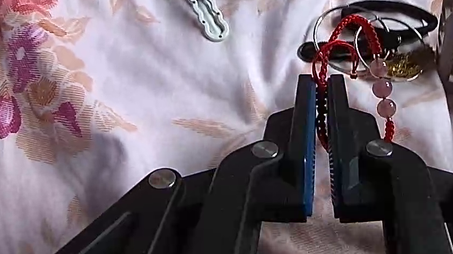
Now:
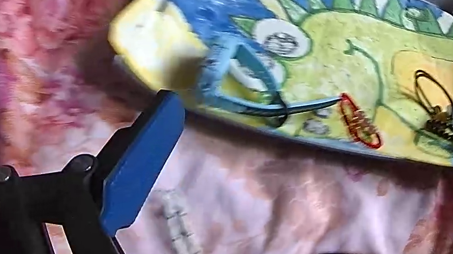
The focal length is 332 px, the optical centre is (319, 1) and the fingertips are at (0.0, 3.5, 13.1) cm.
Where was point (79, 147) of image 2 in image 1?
out of view
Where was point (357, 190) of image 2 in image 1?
out of view
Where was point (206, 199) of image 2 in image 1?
out of view
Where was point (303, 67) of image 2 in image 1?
out of view
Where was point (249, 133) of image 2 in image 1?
out of view
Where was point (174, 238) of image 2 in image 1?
[193, 2]
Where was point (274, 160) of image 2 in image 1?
out of view
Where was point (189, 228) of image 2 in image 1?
out of view
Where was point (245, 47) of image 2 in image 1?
out of view
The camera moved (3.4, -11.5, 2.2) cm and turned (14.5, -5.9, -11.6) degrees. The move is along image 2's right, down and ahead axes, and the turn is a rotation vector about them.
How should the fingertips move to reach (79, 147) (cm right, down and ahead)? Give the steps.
Same point in image 1: out of view, so can't triangulate
Depth ≈ 16.4 cm
Right of the camera ≈ -16.3 cm
Down from the camera ≈ 9.9 cm
Offset = (right, down, depth) − fingertips = (-16.3, 9.9, 16.4) − (0.0, 3.5, 13.1) = (-16.3, 6.4, 3.3) cm
Between the fingers? no
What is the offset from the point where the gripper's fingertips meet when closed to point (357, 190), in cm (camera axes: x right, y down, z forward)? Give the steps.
Same point in image 1: out of view, so can't triangulate
Depth ≈ 22.3 cm
Right of the camera ≈ 2.9 cm
Down from the camera ≈ 14.5 cm
Offset = (right, down, depth) − fingertips = (2.9, 14.5, 22.3) − (0.0, 3.5, 13.1) = (2.9, 11.0, 9.2) cm
Between the fingers? no
